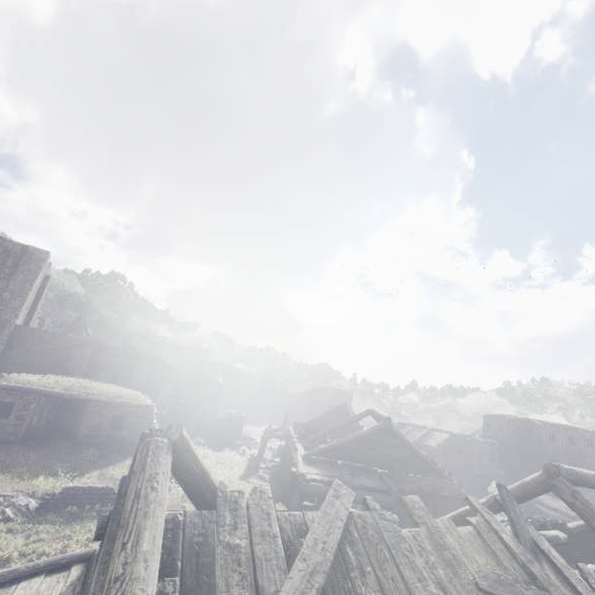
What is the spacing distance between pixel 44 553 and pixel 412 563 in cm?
1329

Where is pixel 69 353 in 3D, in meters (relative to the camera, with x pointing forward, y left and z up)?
(25.79, 18.14, -4.57)

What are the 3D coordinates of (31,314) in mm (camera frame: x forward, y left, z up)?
(28614, 23351, -1624)

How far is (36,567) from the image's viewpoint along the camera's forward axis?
6654 millimetres

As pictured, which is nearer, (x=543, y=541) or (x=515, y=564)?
(x=515, y=564)

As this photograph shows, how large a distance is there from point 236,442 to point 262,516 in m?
30.3

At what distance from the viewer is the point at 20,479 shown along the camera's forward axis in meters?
14.5

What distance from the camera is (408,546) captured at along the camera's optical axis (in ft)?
14.6

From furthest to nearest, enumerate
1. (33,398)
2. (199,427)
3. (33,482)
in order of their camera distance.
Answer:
(199,427), (33,398), (33,482)

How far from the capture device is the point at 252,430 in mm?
52857

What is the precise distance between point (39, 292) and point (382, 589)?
35220 millimetres

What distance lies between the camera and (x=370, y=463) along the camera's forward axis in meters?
17.2

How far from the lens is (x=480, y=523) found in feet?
17.6

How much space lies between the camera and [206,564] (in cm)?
342

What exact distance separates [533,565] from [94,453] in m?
20.2

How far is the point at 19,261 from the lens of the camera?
987 inches

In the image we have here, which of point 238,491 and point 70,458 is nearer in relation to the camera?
point 238,491

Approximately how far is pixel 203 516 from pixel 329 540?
1.63 meters

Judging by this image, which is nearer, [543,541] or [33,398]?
[543,541]

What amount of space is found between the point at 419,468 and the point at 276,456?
65.5ft

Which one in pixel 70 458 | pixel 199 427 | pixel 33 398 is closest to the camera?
pixel 70 458

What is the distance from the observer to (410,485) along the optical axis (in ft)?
55.0

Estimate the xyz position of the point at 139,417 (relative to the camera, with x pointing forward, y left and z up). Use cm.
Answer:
(2029, 999, -766)
